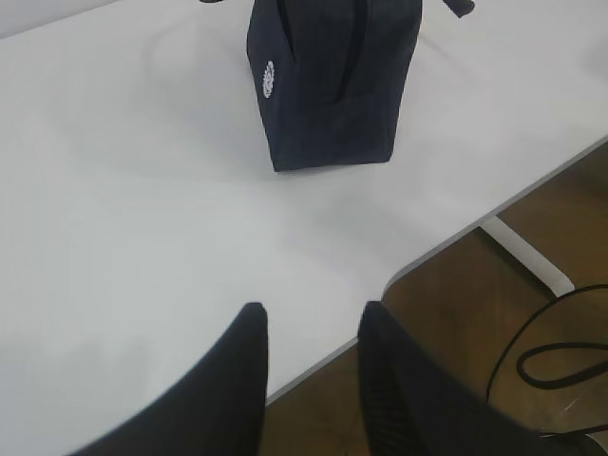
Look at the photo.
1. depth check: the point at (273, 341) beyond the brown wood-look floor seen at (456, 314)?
No
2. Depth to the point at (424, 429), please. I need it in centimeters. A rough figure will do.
Approximately 7 centimeters
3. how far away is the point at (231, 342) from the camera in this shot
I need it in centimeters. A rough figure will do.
Approximately 9 centimeters
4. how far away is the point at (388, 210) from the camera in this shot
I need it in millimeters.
Approximately 447 millimeters
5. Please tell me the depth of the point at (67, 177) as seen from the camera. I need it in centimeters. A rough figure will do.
Approximately 48 centimeters
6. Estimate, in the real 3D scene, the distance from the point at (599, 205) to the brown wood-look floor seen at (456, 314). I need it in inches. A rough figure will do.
Approximately 21 inches
